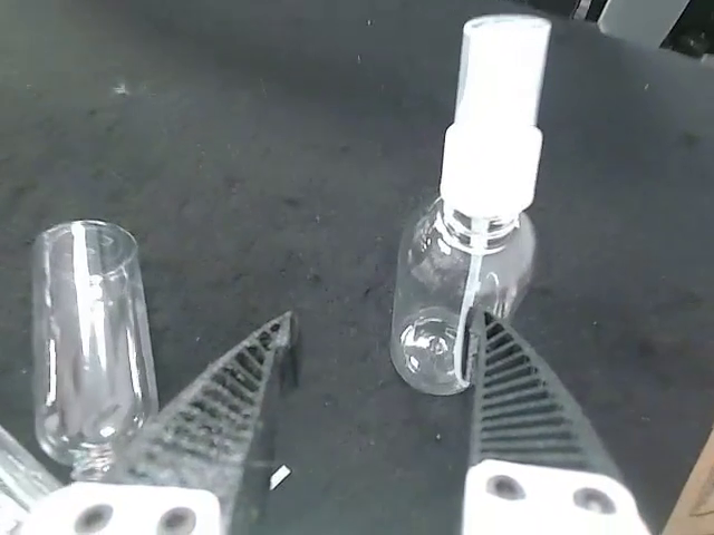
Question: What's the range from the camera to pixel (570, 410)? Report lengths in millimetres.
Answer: Pixel (570, 410) sits about 88 millimetres away.

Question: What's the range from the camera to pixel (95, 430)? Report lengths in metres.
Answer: It's about 0.208 metres away.

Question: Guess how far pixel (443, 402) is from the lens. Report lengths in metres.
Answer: It's 0.216 metres away.

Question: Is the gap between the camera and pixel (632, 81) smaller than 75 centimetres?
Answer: Yes

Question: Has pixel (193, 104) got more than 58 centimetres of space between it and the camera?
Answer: No

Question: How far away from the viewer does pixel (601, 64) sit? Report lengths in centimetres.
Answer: 34.1 centimetres, roughly.

